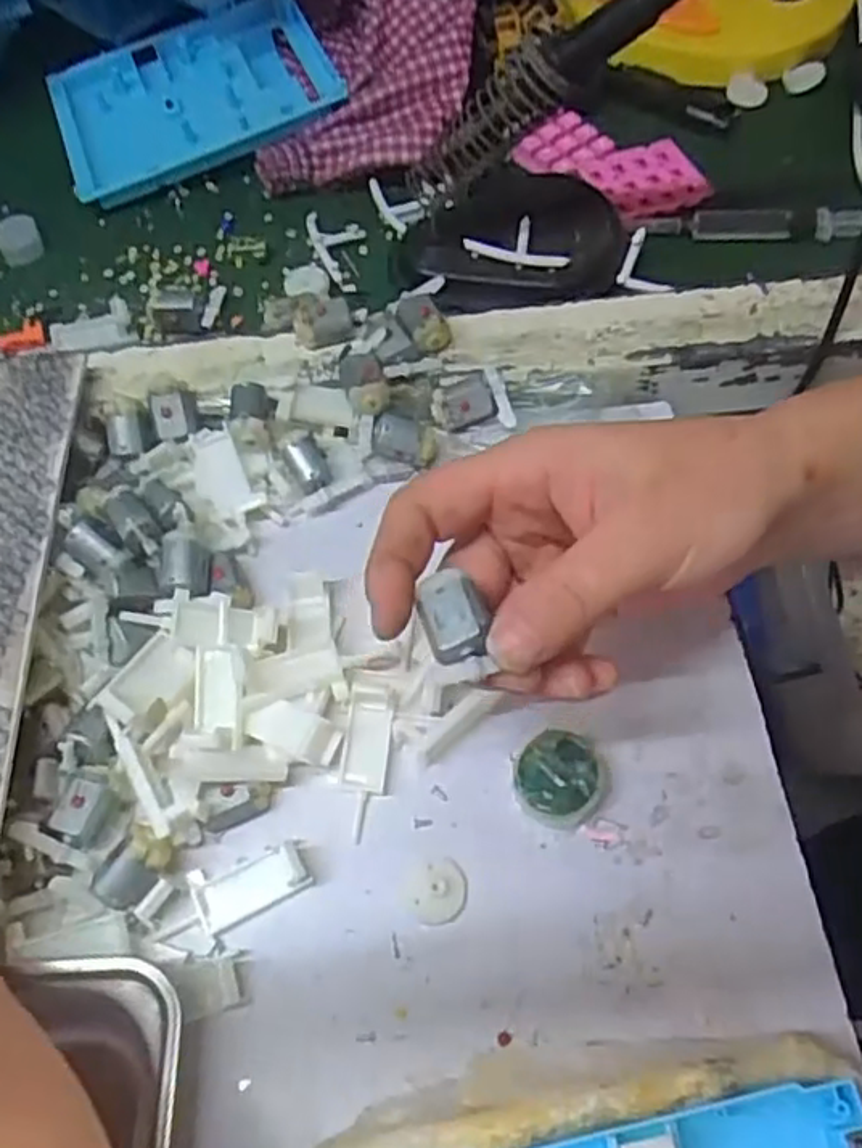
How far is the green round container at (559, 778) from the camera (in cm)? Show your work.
Edge pixels: (559, 729), (559, 828)
Real size ~ 3.7 cm
Apparent size = 828 - 729 = 99 px
Focal length ~ 900 px
Distance = focal length * real size / apparent size = 900 * 3.7 / 99 = 33.6 cm
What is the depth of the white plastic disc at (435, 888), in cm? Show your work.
Edge pixels: (435, 859), (435, 926)
Real size ~ 2.4 cm
Apparent size = 926 - 859 = 67 px
Distance = focal length * real size / apparent size = 900 * 2.4 / 67 = 32.2 cm
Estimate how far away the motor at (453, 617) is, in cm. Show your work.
Edge pixels: (452, 568), (452, 665)
Real size ~ 2.9 cm
Apparent size = 665 - 568 = 97 px
Distance = focal length * real size / apparent size = 900 * 2.9 / 97 = 26.9 cm
